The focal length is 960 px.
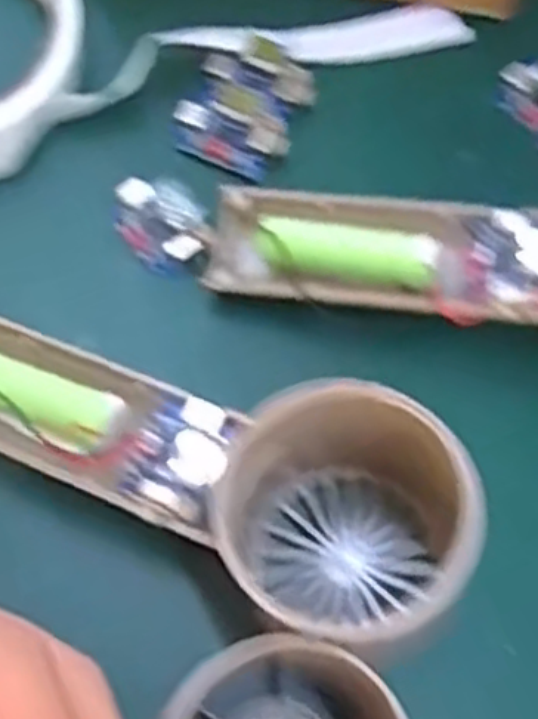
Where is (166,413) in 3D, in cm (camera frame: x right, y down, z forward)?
(-2.7, 1.4, 25.1)

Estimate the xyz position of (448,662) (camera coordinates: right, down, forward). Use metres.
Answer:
(0.047, 0.079, 0.254)

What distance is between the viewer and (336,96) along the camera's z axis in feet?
1.060

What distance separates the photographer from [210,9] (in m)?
0.325

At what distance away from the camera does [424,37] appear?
1.099ft

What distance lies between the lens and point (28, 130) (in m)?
0.298

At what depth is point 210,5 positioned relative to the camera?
0.328 metres

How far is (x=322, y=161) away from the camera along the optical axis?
314mm

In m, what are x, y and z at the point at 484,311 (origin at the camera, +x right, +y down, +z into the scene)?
(0.060, -0.014, 0.269)

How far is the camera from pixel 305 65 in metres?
0.321

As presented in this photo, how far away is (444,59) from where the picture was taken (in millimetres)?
333

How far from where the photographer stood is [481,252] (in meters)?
0.275
